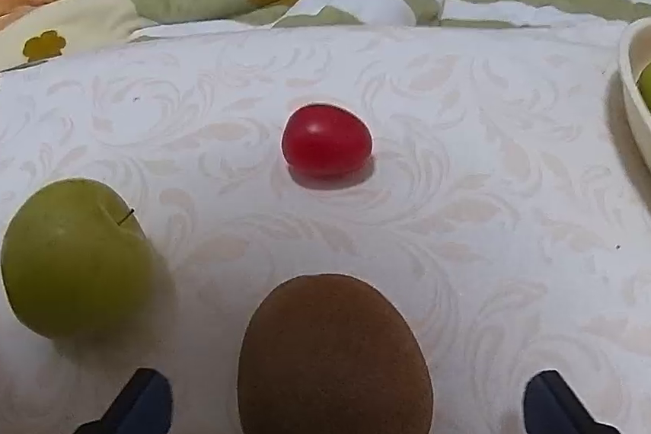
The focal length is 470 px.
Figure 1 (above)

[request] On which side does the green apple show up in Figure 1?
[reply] left
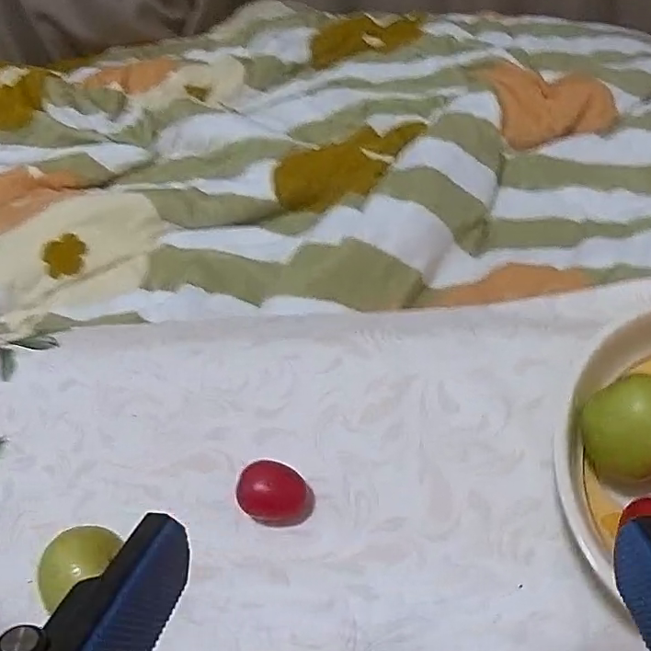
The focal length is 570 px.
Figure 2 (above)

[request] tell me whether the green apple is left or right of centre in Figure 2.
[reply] right
